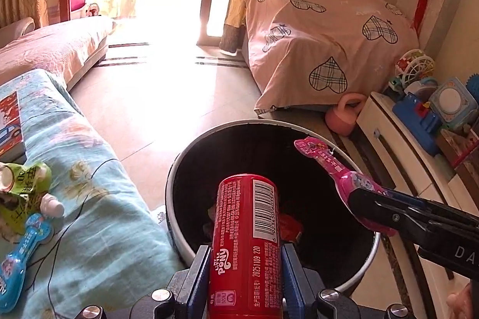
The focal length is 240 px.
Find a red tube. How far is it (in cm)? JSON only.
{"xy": [243, 261], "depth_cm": 9.9}
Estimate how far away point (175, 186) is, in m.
0.198
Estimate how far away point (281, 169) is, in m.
0.307
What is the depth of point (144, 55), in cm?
158.3
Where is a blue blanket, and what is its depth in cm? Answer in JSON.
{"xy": [100, 238], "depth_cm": 16.8}
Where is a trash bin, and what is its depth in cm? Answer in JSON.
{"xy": [174, 184], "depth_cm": 19.6}
